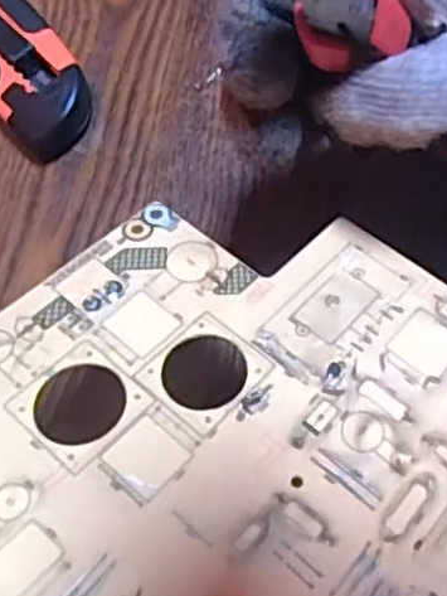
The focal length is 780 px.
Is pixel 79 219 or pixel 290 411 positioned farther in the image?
pixel 79 219

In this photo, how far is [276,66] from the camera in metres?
0.208

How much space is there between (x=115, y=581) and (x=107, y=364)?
0.190 ft

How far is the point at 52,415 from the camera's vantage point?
0.222 m

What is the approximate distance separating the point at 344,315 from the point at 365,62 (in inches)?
3.02

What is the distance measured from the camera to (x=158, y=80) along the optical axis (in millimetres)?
339

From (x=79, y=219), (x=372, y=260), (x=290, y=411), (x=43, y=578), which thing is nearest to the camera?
(x=43, y=578)

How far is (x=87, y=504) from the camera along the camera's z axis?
20.8 centimetres

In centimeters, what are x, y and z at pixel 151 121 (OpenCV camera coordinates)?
(-3.0, -7.6, 33.4)

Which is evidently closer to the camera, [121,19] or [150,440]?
[150,440]

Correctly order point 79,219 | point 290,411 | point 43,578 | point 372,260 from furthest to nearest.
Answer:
point 79,219 > point 372,260 > point 290,411 > point 43,578

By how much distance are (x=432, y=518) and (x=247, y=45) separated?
0.133 meters

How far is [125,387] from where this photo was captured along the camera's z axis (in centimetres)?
22.7

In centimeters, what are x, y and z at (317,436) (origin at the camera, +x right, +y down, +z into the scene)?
(2.6, 3.7, 21.7)

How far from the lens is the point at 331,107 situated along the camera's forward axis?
0.731ft

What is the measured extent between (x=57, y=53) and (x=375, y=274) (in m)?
0.174

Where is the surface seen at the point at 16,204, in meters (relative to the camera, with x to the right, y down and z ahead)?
(-0.083, -0.039, 0.332)

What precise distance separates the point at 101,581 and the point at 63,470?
30mm

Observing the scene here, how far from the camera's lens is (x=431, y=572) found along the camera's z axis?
19.6 cm

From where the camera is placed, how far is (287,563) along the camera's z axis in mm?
199

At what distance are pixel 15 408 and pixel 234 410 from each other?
2.28 inches

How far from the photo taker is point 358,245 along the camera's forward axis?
10.00 inches
